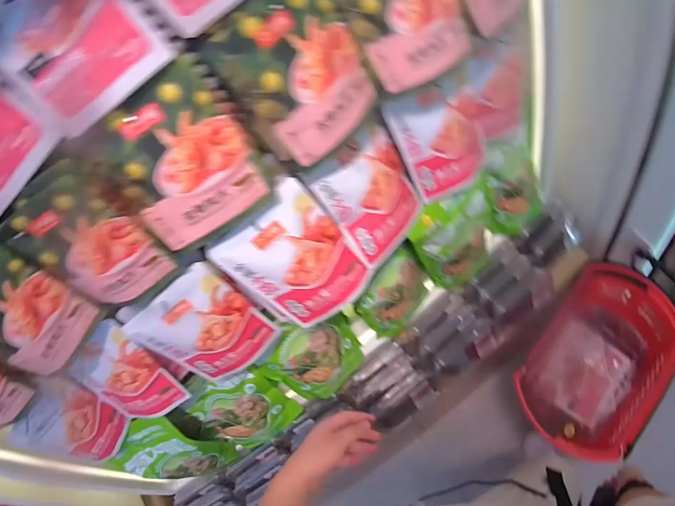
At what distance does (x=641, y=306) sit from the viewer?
1058 millimetres

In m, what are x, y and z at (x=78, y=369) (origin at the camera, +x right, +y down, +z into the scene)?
(-0.441, 0.199, 0.643)

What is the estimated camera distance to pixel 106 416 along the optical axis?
0.75 metres

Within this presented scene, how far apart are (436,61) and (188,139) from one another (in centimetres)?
35.0

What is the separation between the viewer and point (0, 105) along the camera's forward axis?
1.177 feet

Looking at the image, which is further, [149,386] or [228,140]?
[149,386]

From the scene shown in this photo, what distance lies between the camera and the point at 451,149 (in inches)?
28.91

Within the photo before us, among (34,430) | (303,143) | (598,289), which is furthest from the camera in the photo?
(598,289)

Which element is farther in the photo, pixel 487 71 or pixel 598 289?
pixel 598 289

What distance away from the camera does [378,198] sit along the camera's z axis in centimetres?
70.8

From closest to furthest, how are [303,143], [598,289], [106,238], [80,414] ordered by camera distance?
[106,238] → [303,143] → [80,414] → [598,289]

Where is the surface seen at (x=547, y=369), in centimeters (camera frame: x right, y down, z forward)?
(59.2, 31.5, 109.9)

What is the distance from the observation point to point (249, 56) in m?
0.45

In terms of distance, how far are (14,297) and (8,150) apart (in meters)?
0.20

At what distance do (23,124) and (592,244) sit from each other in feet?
4.46

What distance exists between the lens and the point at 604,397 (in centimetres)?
105.6

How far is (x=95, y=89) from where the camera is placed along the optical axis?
0.39 meters

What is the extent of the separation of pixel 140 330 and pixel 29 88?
0.40 meters

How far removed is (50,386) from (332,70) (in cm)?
69.0

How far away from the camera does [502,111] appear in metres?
0.79

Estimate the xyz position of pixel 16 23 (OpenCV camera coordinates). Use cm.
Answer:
(-31.8, -24.0, 31.3)

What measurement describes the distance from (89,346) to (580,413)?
126.7 centimetres
